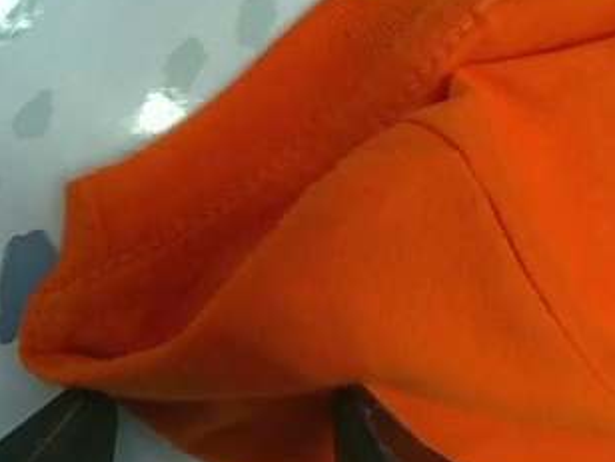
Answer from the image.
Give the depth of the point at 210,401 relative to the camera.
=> 15 cm.
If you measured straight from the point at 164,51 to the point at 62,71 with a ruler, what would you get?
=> 2 cm.
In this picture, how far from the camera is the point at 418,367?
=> 14 cm.
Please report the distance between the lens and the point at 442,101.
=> 14 cm.
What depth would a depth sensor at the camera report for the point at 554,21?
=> 15 cm.
